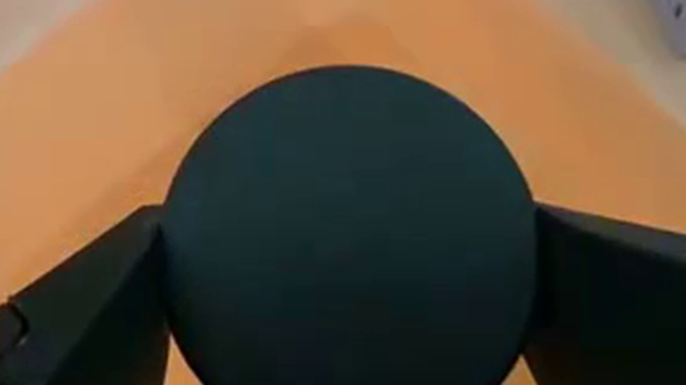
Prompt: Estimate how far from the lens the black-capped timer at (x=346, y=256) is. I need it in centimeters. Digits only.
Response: 9.4

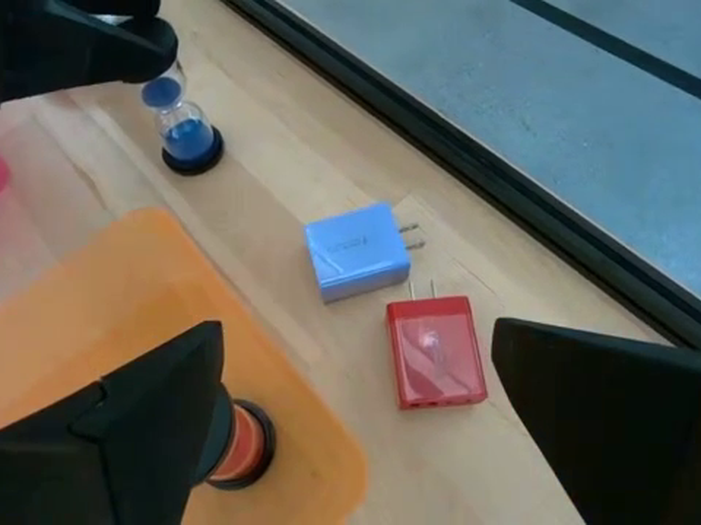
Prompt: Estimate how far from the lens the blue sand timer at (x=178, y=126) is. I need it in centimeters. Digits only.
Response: 32.1

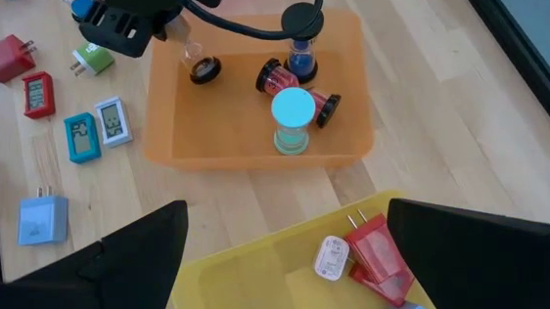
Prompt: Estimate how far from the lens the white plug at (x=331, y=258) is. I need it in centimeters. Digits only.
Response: 32.6

